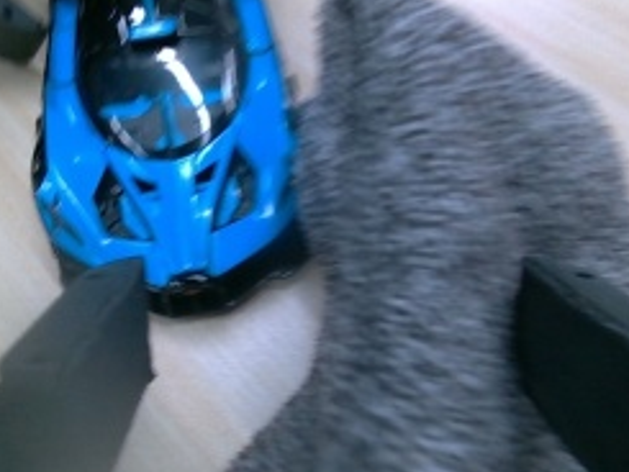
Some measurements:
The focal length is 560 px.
**Question:** Could you estimate how far the surface at (286, 242) is from the camera? Roughly is fine. Answer in a sentence.
**Answer:** It's roughly 13 cm from the lens.

**Question:** Please tell me the depth of the surface at (103, 150) as seen from the camera. Roughly is fine. Answer in a sentence.
**Answer:** Its depth is about 13 cm.

**Question:** Is the surface at (80, 198) or is the surface at (116, 288) the farther one from the camera? Answer in a sentence.
**Answer:** The surface at (80, 198) is the more distant one.

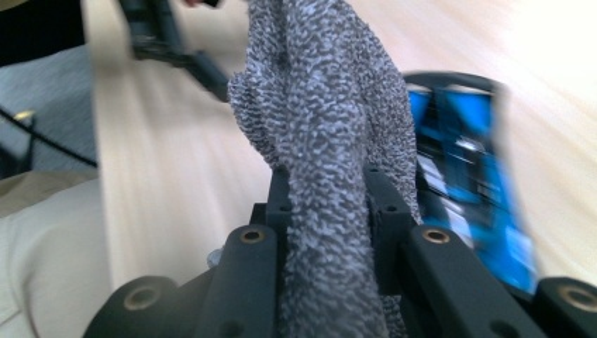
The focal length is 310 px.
**Question:** Could you estimate how far the surface at (347, 271) is from the camera? Roughly is fine. Answer in a sentence.
**Answer:** It's roughly 7 cm from the lens.

**Question:** Please tell me the depth of the surface at (111, 107) as seen from the camera. Roughly is fine. Answer in a sentence.
**Answer:** Its depth is about 26 cm.

**Question:** Is the surface at (523, 85) or is the surface at (62, 144) the farther one from the camera? Answer in a sentence.
**Answer:** The surface at (62, 144) is the more distant one.

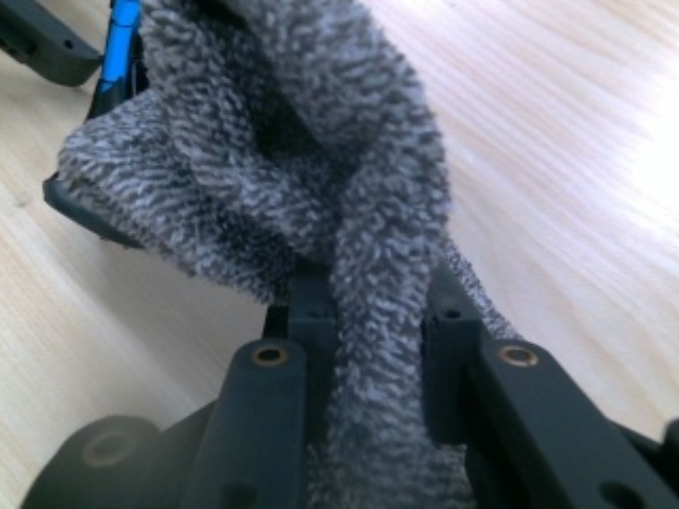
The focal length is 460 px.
**Question:** Could you estimate how far the surface at (414, 136) is from the camera? Roughly is fine. Answer in a sentence.
**Answer:** It's roughly 8 cm from the lens.

**Question:** Please tell me the depth of the surface at (601, 92) as seen from the camera. Roughly is fine. Answer in a sentence.
**Answer:** Its depth is about 20 cm.

**Question:** Is the surface at (588, 329) or is the surface at (378, 58) the farther one from the camera? Answer in a sentence.
**Answer:** The surface at (588, 329) is the more distant one.

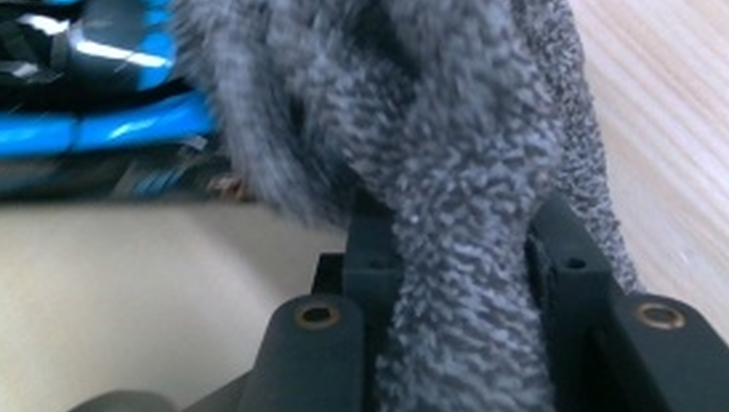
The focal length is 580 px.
**Question:** Could you estimate how far the surface at (46, 317) is from the camera? Roughly is fine. Answer in a sentence.
**Answer:** It's roughly 12 cm from the lens.

**Question:** Please tell me the depth of the surface at (46, 94) as seen from the camera. Roughly is fine. Answer in a sentence.
**Answer:** Its depth is about 11 cm.

**Question:** Is the surface at (160, 330) or is the surface at (437, 280) the farther one from the camera? Answer in a sentence.
**Answer:** The surface at (160, 330) is the more distant one.

